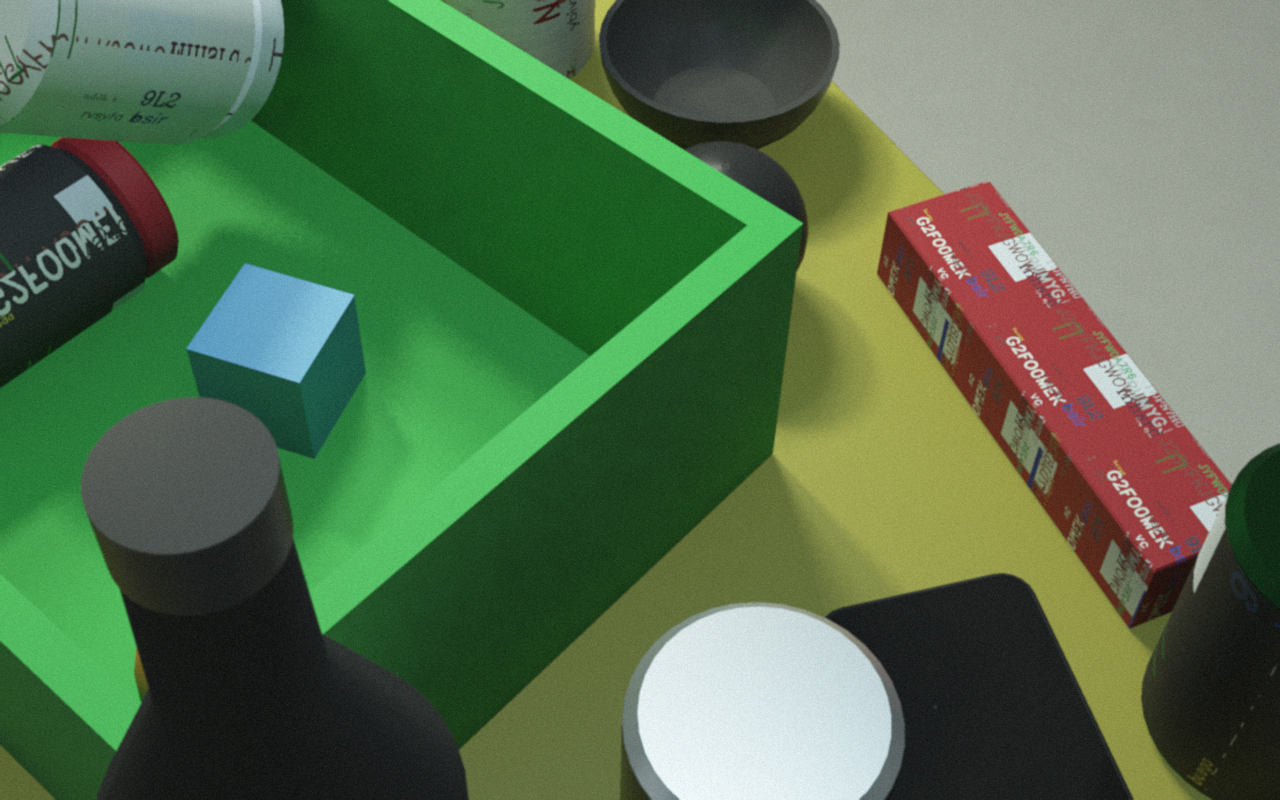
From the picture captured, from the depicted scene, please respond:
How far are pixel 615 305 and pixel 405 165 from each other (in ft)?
0.357

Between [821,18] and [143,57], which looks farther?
[821,18]

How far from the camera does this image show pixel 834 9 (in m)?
1.945

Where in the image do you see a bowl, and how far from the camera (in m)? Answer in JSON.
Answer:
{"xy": [719, 66], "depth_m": 0.787}

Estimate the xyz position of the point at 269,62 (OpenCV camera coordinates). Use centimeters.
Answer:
(-13.6, -12.4, 65.7)

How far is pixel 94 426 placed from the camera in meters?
0.656

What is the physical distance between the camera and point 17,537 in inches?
24.60

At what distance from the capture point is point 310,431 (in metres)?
0.638

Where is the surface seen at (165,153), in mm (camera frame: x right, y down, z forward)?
(-198, -103, 747)

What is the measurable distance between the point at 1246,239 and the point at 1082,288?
183mm

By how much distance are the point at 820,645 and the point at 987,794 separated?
0.120 metres

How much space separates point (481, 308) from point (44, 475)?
173 millimetres

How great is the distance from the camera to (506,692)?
58.5 cm

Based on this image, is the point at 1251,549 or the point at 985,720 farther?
the point at 985,720

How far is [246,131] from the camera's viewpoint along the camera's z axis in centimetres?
75.7

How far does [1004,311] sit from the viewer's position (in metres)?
0.656

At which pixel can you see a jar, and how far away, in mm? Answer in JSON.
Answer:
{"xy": [73, 243], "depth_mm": 640}

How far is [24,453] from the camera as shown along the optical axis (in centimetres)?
64.8

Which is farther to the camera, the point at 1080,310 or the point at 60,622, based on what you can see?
the point at 1080,310
